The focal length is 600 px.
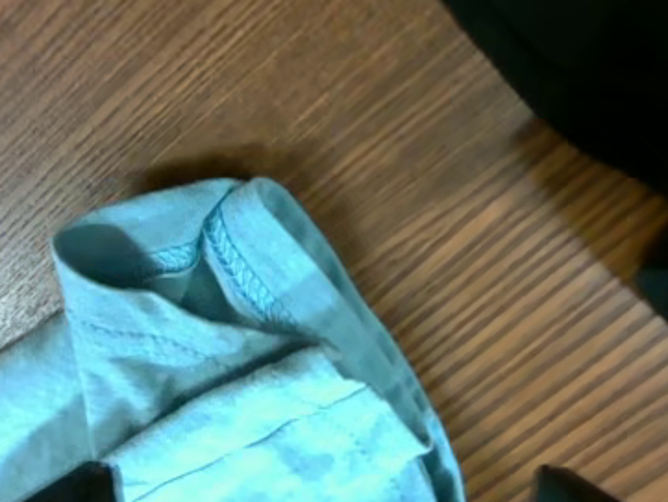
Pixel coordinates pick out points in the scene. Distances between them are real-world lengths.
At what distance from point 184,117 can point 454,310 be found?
9.2 centimetres

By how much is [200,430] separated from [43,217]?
0.073m

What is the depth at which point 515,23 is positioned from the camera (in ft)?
0.487

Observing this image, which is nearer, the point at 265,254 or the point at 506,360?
the point at 265,254

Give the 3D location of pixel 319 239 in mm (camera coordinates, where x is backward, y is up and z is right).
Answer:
(-159, 3, -4)

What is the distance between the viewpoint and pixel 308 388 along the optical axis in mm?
157

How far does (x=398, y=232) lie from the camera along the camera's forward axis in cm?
16.7

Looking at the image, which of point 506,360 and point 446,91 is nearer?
point 446,91

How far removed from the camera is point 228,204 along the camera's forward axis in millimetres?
148

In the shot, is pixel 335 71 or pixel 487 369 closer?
pixel 335 71

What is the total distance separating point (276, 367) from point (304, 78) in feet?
0.245

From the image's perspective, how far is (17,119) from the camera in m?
0.157

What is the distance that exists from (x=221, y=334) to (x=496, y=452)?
3.81 inches

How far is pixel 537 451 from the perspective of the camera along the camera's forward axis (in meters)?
0.187

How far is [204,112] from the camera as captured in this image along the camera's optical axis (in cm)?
15.7

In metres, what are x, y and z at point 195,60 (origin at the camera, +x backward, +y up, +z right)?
(-0.153, 0.048, -0.035)

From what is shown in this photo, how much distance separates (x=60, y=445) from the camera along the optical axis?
0.597 feet

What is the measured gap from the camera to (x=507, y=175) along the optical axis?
0.162 meters

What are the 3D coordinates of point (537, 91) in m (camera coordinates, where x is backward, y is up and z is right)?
(-0.154, 0.040, 0.052)

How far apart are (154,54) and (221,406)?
0.093 m

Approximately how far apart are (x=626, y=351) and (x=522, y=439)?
0.135ft
